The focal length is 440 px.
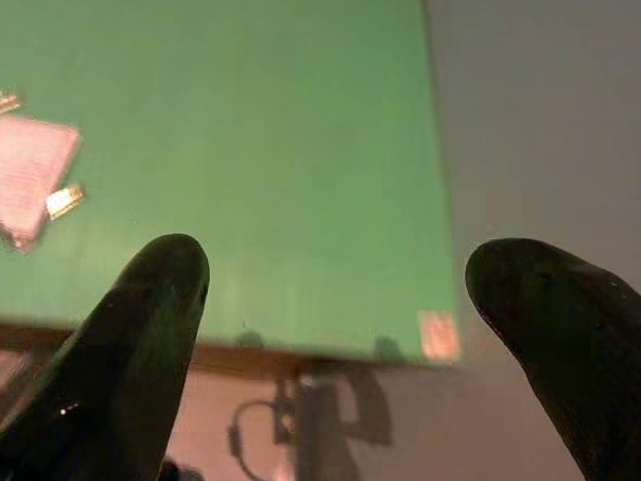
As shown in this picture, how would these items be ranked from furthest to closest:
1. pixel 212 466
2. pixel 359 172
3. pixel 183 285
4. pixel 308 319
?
pixel 212 466 > pixel 359 172 > pixel 308 319 > pixel 183 285

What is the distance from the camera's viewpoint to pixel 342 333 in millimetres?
276

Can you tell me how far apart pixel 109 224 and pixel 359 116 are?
211 millimetres

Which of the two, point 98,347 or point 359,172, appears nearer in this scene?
point 98,347

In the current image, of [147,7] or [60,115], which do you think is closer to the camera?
[60,115]

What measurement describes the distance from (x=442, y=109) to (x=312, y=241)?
17.4 centimetres

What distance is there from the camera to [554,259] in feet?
0.27

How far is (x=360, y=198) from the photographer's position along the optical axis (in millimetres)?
327

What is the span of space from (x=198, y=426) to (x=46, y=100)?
0.53m

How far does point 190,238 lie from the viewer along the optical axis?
100mm

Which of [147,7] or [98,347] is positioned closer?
[98,347]

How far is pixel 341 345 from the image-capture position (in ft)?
0.89

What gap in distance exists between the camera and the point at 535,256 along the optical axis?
0.09m

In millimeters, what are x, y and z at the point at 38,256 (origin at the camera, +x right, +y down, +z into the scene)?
(-163, 9, 249)

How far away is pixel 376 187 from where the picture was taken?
335 mm

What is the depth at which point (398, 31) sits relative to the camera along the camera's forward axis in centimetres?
43.8

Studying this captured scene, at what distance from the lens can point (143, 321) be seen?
0.07m

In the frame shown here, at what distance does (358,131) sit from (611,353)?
309mm

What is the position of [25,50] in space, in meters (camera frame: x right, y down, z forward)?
(-0.213, -0.137, 0.309)

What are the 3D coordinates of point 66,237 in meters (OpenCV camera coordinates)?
(-0.151, -0.002, 0.257)

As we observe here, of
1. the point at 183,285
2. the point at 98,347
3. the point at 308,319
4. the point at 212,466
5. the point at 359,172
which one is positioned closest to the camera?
the point at 98,347

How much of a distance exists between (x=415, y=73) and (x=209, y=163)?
22.4 centimetres

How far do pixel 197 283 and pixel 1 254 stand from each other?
0.710 feet
